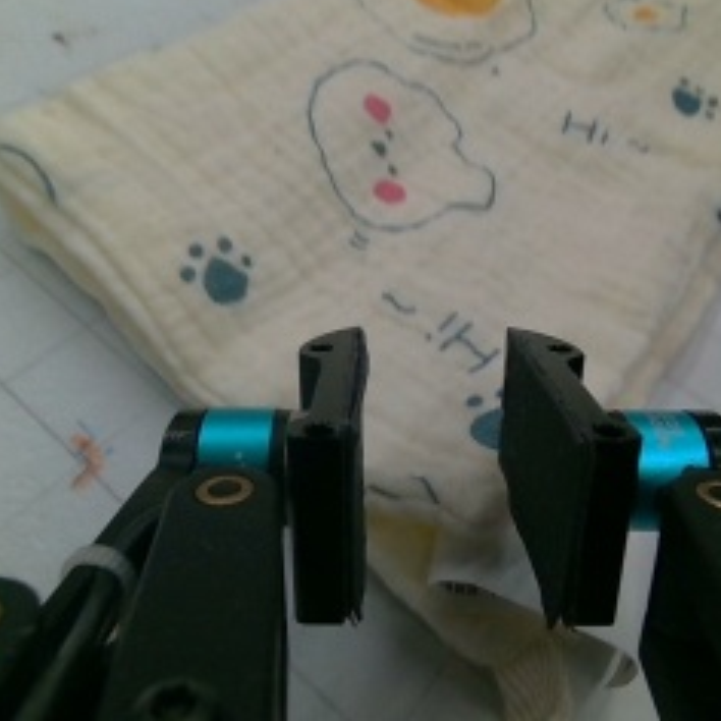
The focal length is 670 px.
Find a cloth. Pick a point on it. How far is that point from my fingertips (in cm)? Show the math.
Where the fingertips would meet: at (426, 398), depth ≈ 11.4 cm
Cloth: at (426, 163), depth ≈ 17.4 cm
Forward = object depth - fingertip depth = 17.4 - 11.4 = 6.0 cm
Right of the fingertips ≈ 0.5 cm
Down from the fingertips ≈ -5.8 cm
Total distance = √(forward² + right² + down²) = √(6.0² + 0.5² + (-5.8)²) = 8.4 cm
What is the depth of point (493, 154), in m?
0.181
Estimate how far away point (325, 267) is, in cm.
14.4
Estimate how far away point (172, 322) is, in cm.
12.5
